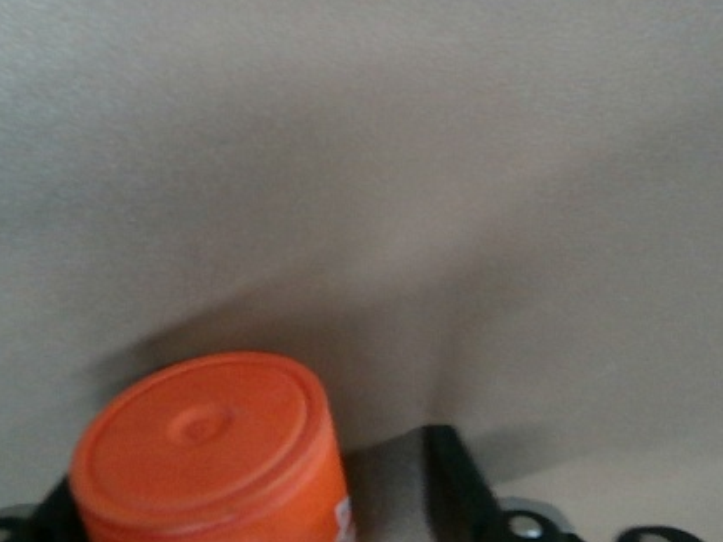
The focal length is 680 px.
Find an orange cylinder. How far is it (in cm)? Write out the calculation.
Position in the image: (208, 481)
Opposite edges: (82, 518), (343, 471)
Apparent size = √((343 - 82)² + (518 - 471)²) = 265 px
Real size ≈ 4.3 cm
Depth = focal length × real size / apparent size = 680 × 4.3 / 265 = 11.0 cm
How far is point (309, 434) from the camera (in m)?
0.11
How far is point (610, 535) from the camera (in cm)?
15.6
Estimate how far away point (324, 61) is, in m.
0.12
